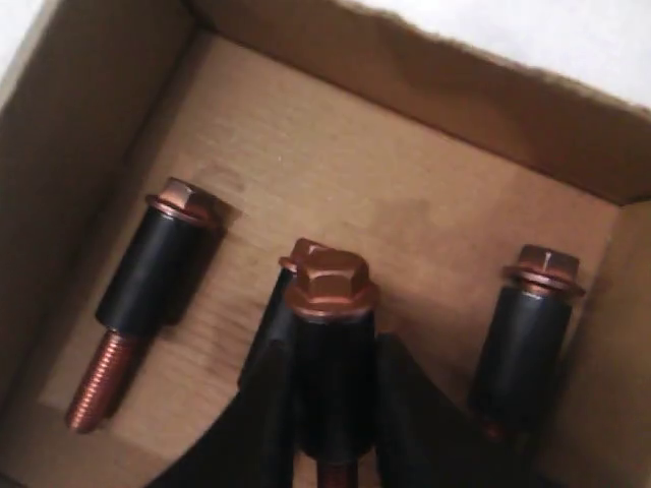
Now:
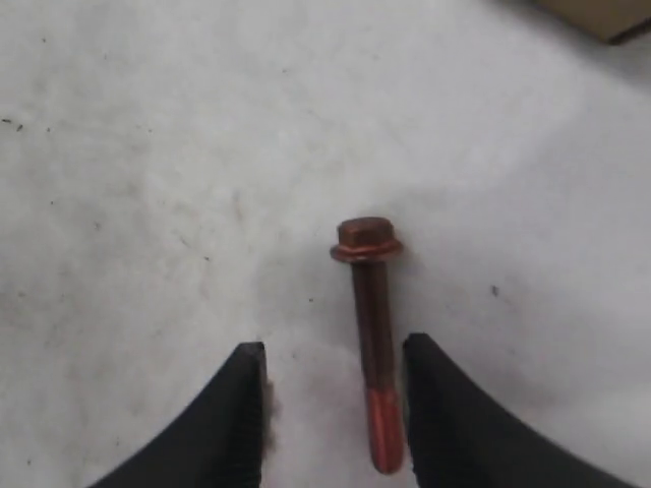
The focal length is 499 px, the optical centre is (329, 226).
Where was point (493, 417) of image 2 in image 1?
on the gripper
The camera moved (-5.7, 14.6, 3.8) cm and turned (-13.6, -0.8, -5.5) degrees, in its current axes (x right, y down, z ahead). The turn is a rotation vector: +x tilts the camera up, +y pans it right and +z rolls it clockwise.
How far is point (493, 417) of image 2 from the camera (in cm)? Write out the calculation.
Same point in image 1: it moves with the camera, so can't triangulate
Depth ~ 7.7 cm
